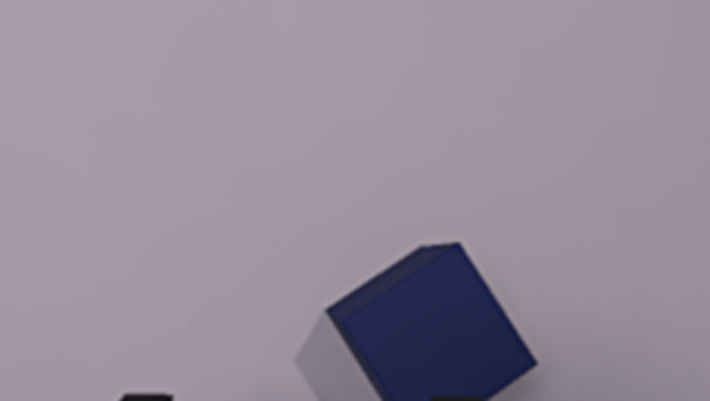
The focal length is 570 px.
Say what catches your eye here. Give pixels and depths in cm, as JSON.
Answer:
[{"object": "block", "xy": [431, 334], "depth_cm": 15.5}]

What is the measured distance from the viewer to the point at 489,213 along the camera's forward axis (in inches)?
7.99

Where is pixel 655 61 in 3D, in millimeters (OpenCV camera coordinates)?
(110, -51, 220)

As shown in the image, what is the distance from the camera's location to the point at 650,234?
21.2cm

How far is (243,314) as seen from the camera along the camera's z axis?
0.607 feet

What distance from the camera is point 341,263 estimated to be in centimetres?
19.2

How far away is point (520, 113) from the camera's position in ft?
0.686

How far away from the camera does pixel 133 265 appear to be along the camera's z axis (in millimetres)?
181

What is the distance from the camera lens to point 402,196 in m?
0.198

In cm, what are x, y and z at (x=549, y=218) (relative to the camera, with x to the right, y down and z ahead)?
(6.8, 0.6, 20.7)

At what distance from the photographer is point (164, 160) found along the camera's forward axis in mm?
186
